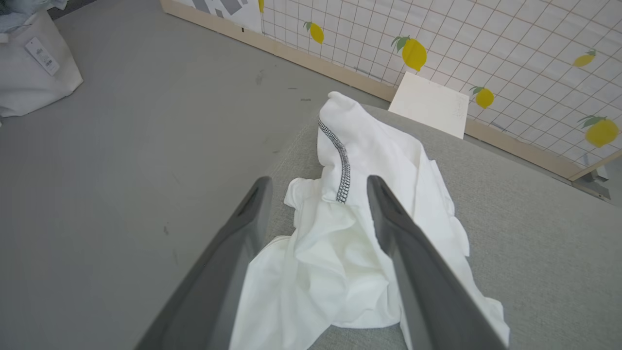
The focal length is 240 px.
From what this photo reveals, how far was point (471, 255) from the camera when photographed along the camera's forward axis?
0.244 meters

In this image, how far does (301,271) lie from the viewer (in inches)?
7.52

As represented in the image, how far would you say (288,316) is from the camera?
19.9cm

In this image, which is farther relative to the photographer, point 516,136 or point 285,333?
point 516,136

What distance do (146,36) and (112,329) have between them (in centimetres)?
111.7

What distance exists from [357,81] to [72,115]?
39.62 inches

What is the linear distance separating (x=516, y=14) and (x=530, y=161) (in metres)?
0.508

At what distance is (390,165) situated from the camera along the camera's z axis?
0.669ft

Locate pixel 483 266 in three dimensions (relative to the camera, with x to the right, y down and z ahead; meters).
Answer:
(0.180, 0.105, 0.239)

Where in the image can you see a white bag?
(33,62)

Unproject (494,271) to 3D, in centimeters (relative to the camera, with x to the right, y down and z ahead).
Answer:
(19.2, 11.0, 23.6)

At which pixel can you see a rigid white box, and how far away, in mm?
(430, 105), 701 mm

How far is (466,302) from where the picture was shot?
0.180 ft

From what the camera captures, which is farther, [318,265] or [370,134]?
[370,134]

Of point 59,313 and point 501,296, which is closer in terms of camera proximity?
point 501,296

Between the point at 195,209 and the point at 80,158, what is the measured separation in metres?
0.420

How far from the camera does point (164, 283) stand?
20.81 inches

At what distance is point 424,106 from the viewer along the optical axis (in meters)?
0.696

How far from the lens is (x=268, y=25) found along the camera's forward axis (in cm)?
88.4
